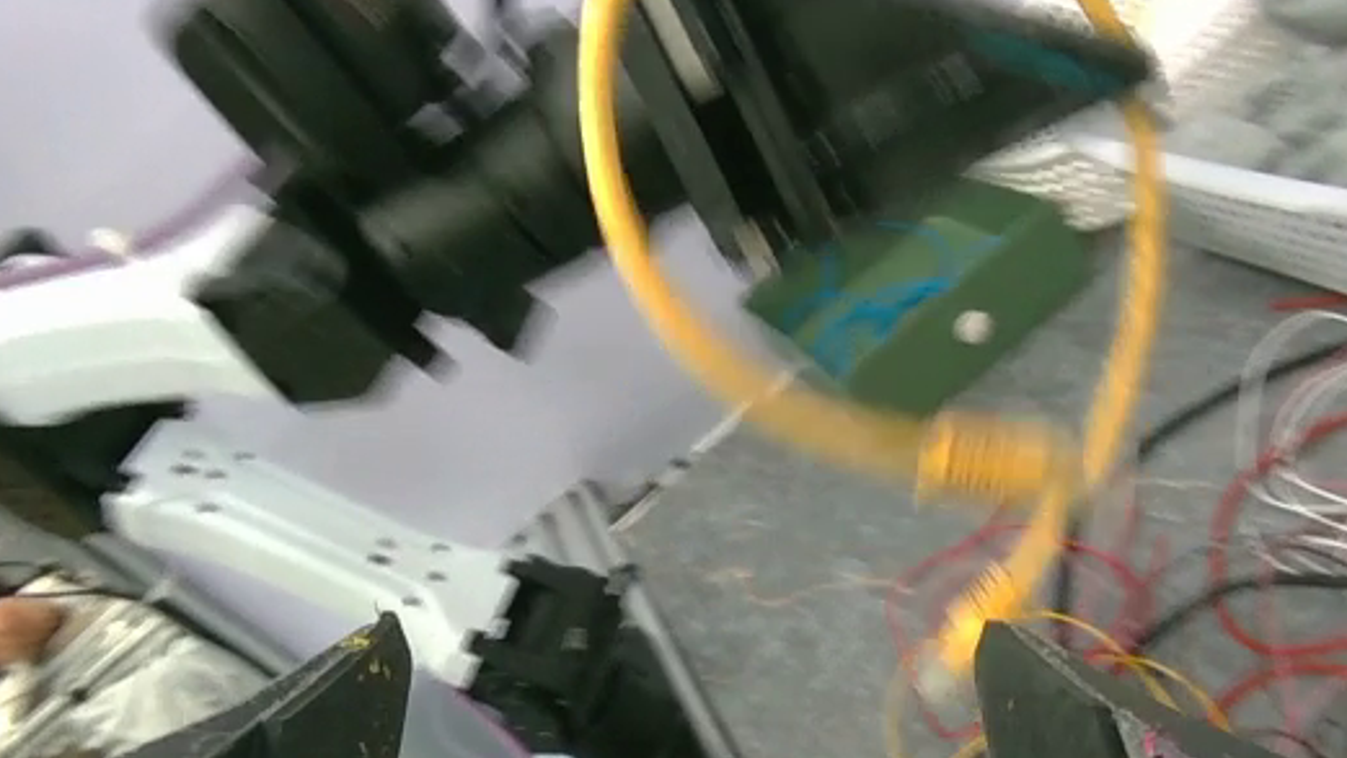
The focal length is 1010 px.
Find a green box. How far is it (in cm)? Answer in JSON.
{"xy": [921, 324], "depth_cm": 64.2}
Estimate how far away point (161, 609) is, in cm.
77.7
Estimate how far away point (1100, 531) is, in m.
0.537
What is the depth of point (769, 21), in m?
0.237
